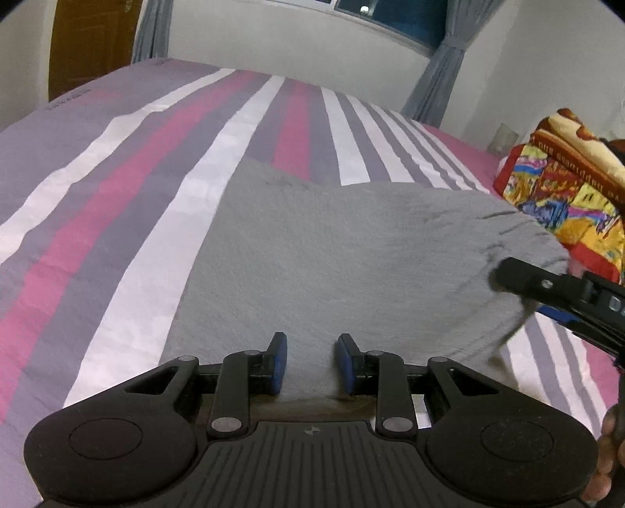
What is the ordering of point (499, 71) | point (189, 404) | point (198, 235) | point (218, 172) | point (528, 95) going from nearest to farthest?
point (189, 404), point (198, 235), point (218, 172), point (528, 95), point (499, 71)

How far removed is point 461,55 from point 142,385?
7.064 feet

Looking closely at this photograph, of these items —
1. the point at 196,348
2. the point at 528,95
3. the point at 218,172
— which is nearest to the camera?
the point at 196,348

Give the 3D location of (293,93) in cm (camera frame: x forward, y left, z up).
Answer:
(77.7, 5.4, 55.6)

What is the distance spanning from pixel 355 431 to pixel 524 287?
139 millimetres

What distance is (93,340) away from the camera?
0.505 ft

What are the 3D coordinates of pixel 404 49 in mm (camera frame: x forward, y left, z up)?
(1386, -598, 1438)

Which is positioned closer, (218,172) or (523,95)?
(218,172)

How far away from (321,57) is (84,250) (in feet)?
5.944

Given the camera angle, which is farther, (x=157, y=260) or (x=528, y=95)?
(x=528, y=95)

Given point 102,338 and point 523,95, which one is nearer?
point 102,338

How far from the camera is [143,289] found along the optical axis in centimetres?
19.7

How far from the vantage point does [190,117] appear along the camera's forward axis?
0.446 m

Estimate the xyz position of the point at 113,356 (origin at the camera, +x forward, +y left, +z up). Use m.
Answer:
(0.154, 0.130, -0.054)

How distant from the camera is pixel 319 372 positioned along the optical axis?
0.459 feet

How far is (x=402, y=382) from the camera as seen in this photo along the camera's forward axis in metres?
0.081

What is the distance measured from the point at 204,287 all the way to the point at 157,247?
102mm

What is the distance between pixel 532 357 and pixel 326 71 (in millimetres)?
1833

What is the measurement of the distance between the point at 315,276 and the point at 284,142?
365mm

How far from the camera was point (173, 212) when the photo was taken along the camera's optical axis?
0.267 metres

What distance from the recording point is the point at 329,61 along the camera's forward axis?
1448 millimetres

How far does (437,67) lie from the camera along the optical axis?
138.3 centimetres

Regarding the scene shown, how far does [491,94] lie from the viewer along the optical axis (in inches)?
57.27
